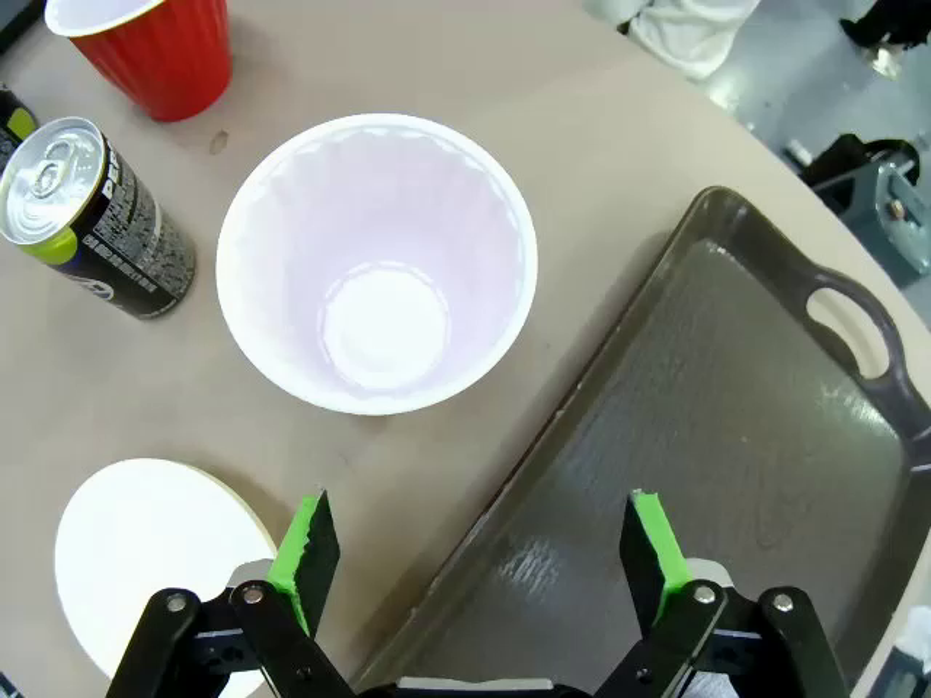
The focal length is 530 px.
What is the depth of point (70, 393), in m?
0.23
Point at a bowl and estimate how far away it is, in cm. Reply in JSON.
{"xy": [376, 253], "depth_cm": 23.9}
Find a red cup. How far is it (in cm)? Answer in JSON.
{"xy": [163, 50], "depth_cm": 19.1}
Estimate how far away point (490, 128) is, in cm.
28.1
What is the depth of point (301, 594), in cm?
10.1
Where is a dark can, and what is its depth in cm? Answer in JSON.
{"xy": [76, 210], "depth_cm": 13.4}
